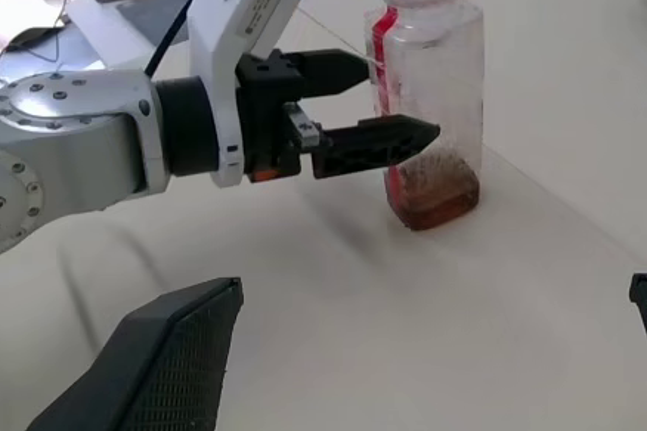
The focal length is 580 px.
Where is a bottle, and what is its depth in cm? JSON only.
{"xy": [424, 37], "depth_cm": 29.8}
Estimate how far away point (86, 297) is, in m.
0.35
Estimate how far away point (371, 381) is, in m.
0.29
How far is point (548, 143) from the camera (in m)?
0.42
